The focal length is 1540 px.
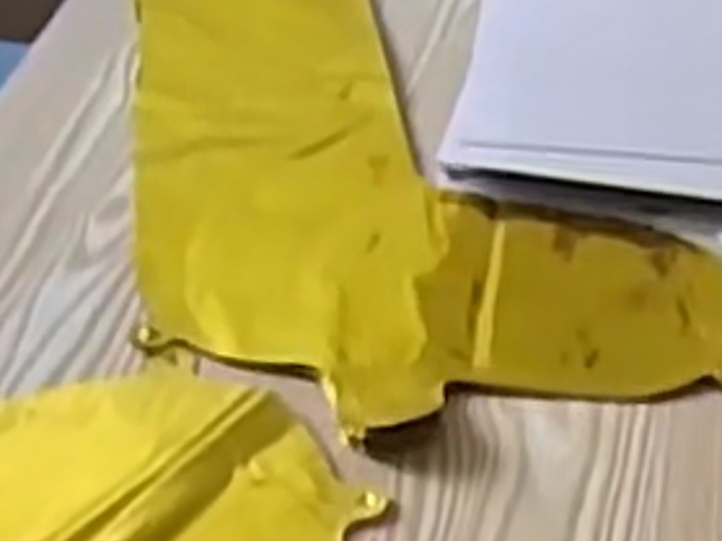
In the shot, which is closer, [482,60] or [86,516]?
[86,516]

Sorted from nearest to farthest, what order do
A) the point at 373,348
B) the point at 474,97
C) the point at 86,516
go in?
1. the point at 86,516
2. the point at 373,348
3. the point at 474,97

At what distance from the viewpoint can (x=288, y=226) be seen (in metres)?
0.686

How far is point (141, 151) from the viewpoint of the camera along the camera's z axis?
2.404 ft

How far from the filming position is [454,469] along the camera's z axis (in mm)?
575

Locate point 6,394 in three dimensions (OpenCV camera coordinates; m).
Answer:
(-0.138, 0.048, 0.611)

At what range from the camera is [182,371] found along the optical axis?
0.618 meters

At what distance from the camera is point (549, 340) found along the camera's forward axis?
0.628 metres

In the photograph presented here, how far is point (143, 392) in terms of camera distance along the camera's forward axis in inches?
23.98

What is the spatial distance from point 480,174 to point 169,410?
0.198 metres

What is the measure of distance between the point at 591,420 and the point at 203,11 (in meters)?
0.353

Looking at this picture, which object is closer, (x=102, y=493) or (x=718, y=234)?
(x=102, y=493)

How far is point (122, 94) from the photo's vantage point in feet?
2.537

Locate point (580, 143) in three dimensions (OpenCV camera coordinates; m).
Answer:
(0.103, -0.059, 0.719)

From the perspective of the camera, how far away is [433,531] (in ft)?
1.812

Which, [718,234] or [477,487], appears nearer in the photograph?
[477,487]

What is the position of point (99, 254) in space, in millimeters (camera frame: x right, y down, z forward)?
(-114, -7, 680)

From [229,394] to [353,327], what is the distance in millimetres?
60

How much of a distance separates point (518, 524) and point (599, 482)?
1.47 inches

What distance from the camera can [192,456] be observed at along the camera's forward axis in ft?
1.902

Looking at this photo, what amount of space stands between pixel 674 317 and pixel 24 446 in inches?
10.35

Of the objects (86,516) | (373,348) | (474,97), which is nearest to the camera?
(86,516)

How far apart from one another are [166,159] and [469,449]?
0.228m
